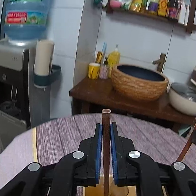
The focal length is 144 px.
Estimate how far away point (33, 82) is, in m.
0.690
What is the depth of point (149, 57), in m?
1.111
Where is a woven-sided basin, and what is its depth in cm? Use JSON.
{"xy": [139, 83], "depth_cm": 76.3}
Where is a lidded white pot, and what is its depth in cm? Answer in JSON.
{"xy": [187, 100], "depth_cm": 71.1}
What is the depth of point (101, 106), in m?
0.880
